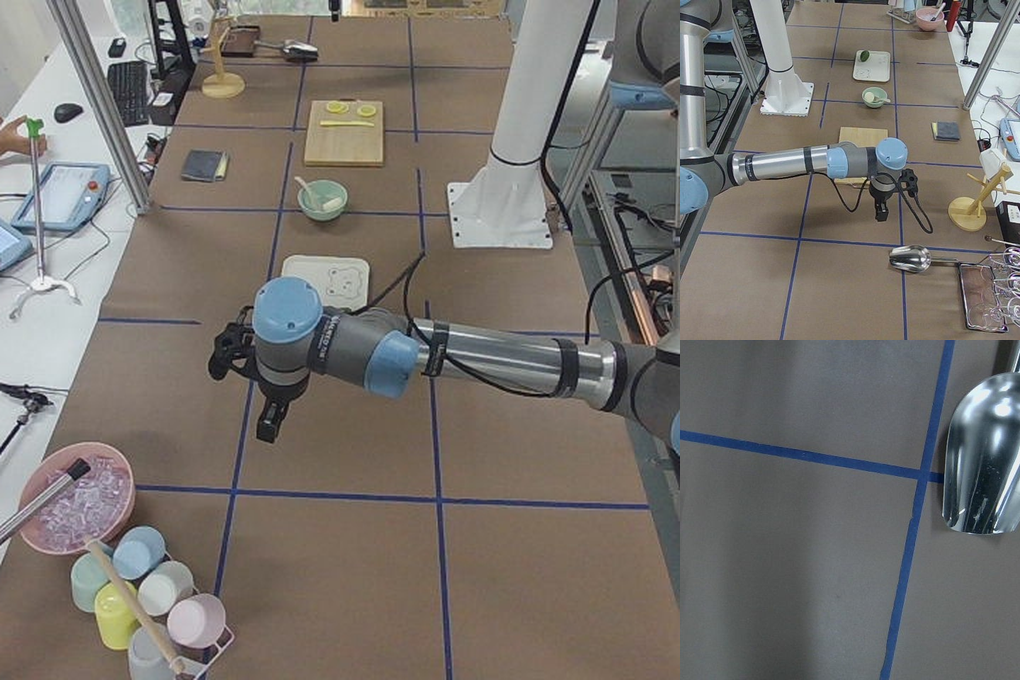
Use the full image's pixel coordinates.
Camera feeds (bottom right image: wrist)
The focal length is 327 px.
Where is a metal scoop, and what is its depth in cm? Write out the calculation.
Position in the image: (992, 460)
Opposite edges: (991, 533), (999, 374)
Span in pixels = √((999 - 991)² + (533 - 374)²) = 159 px
Actual span ≈ 14.4 cm
Depth = focal length × actual span / span in pixels = 327 × 14.4 / 159 = 29.6 cm
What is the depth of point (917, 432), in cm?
32.9
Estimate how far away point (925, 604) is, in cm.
33.7
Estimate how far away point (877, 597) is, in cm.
33.9
